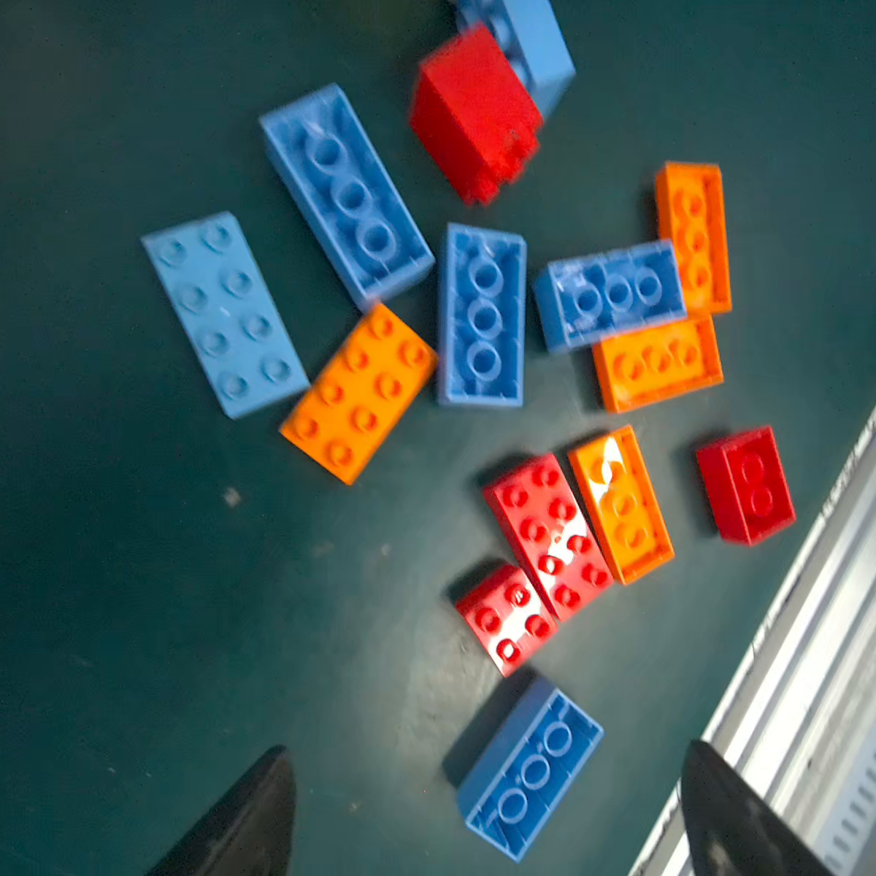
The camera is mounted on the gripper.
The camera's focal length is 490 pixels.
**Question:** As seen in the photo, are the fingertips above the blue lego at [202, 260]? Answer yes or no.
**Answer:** No.

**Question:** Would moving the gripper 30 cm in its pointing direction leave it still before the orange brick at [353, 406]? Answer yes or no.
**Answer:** No

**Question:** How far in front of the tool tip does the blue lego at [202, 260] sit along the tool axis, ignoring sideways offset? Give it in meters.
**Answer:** Looks like 0.128 m.

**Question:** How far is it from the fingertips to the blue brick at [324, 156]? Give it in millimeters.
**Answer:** About 192 mm from the blue brick at [324, 156].

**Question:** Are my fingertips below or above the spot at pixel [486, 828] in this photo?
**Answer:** The fingertips appear above the spot at pixel [486, 828] in the photo.

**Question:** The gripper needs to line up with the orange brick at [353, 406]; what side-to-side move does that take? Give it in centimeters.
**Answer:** 5.4 cm left or so.

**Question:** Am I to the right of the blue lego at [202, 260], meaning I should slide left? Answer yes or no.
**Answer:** Yes

